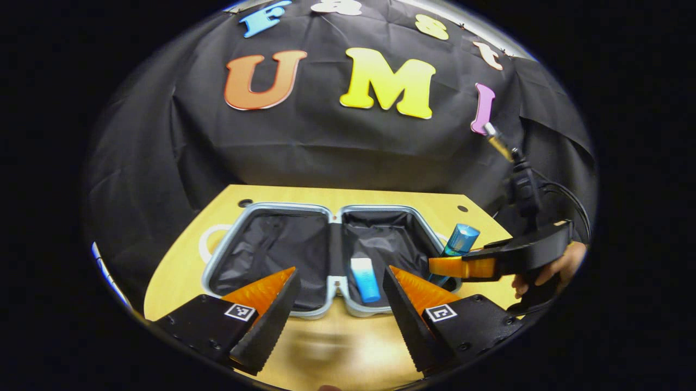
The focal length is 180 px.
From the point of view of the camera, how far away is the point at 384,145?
0.588m

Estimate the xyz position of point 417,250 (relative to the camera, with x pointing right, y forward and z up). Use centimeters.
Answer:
(17.5, 38.4, -14.4)

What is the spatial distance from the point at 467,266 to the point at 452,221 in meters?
0.416

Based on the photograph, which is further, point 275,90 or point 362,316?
point 275,90

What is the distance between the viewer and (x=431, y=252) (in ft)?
1.139

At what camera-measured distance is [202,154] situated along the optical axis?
1.707 feet

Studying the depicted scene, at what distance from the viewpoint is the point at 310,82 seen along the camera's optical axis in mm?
455

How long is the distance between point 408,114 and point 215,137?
737 millimetres

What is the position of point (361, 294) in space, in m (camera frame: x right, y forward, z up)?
(0.026, 0.264, -0.192)

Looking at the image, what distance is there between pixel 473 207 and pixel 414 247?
507 millimetres

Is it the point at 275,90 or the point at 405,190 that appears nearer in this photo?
the point at 275,90

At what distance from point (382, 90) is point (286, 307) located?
66.1 cm

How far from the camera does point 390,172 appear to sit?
2.151 ft

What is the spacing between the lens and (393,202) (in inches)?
24.49

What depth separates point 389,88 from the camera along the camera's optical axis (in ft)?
1.571

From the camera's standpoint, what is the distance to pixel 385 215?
460 millimetres

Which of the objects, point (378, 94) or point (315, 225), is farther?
point (378, 94)

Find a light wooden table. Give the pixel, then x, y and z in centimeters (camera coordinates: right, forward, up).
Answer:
[348, 198], at (0.7, 62.1, 0.2)
